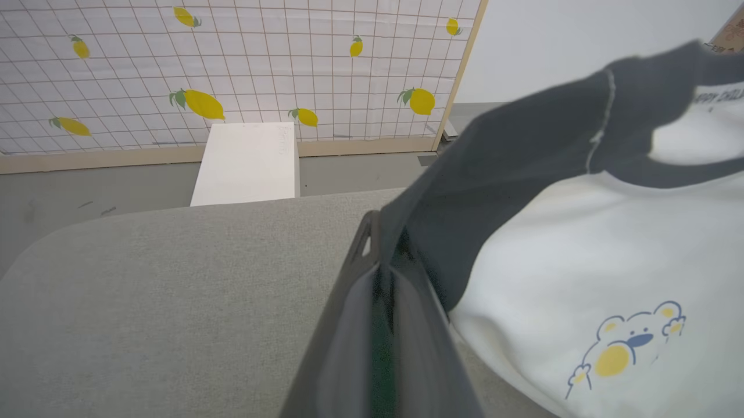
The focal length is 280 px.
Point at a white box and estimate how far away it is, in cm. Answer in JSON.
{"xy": [247, 162], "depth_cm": 67.7}
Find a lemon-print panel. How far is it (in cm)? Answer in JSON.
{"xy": [233, 57], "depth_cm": 62.0}
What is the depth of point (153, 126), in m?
0.707
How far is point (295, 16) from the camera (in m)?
0.584
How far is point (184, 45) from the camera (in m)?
0.581
